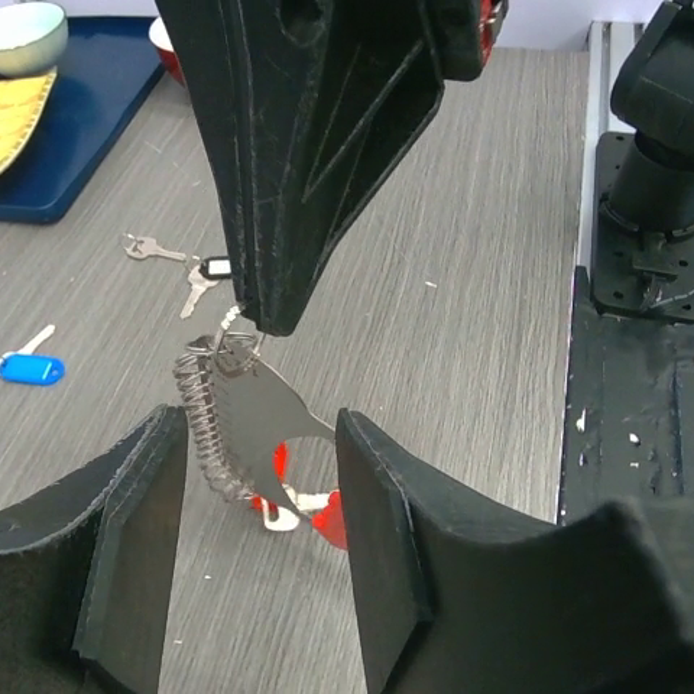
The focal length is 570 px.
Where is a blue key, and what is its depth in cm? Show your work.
Position in the image: (32, 369)
Opposite edges: (0, 366), (64, 373)
Span in the image = √((64 − 0)² + (373 − 366)²) = 64 px
Physical span ≈ 4.8 cm
Depth = focal length × physical span ÷ span in the image = 570 × 4.8 ÷ 64 = 42.8 cm
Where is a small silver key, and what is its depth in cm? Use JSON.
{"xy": [200, 282], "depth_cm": 43.9}
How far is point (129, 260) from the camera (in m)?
0.462
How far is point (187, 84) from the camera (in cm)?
12.3
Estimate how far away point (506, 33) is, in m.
0.617
